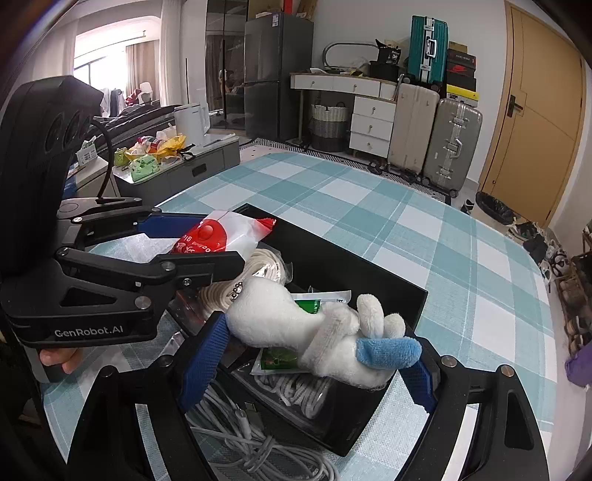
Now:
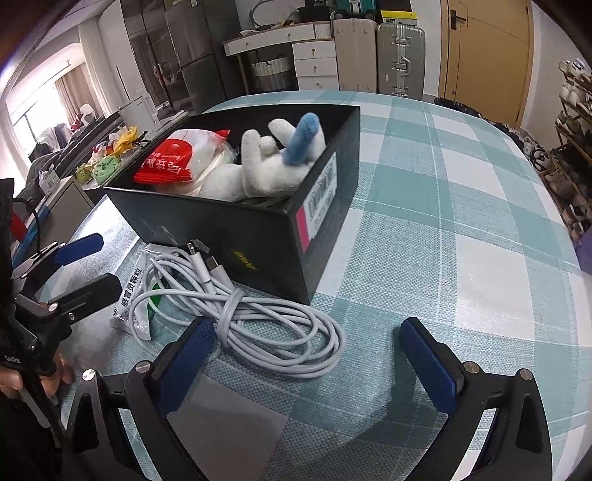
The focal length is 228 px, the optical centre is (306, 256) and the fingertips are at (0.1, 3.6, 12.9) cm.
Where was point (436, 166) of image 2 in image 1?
[466, 321]
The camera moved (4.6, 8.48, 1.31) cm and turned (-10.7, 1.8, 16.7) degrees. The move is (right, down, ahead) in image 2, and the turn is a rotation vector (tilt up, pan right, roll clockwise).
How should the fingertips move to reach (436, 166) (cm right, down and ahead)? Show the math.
In image 1: (466, 321)
Lens distortion: too large to triangulate
Depth ≈ 21.9 cm
Right of the camera ≈ 15.1 cm
Down from the camera ≈ -10.5 cm
Offset = (right, down, depth) − fingertips = (15.1, -10.5, 21.9) − (0.1, 3.6, 12.9) = (15.0, -14.1, 9.0) cm
Between the fingers? no
